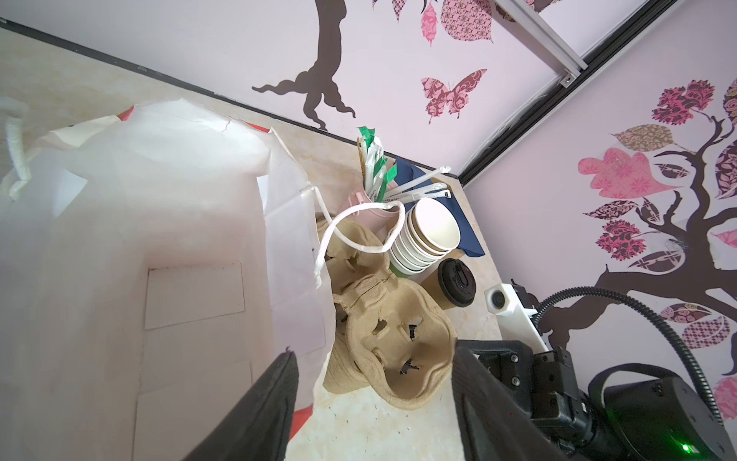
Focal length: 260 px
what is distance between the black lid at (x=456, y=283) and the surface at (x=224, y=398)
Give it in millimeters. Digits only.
393
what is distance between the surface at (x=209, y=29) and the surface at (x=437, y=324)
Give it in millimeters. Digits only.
619
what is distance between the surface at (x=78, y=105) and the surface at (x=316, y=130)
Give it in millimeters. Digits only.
442
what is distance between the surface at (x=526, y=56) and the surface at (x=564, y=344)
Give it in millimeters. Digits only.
714
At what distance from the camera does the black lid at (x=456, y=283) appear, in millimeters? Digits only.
486
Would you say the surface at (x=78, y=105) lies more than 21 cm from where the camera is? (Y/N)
Y.
